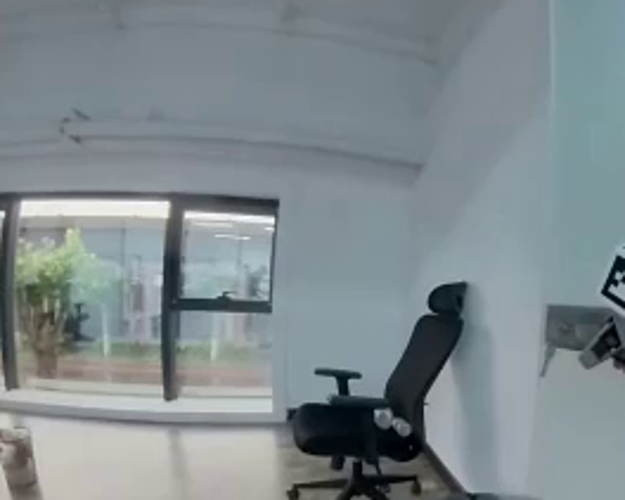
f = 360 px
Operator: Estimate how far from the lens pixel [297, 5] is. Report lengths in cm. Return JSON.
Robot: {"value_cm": 286.6}
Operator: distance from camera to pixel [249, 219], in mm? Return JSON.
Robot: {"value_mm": 3272}
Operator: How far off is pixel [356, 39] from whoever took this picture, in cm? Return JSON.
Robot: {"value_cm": 295.7}
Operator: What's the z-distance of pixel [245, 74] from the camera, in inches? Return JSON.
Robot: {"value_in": 119.4}
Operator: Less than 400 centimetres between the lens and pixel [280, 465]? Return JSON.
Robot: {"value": true}
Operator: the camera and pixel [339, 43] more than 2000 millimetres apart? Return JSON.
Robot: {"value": true}
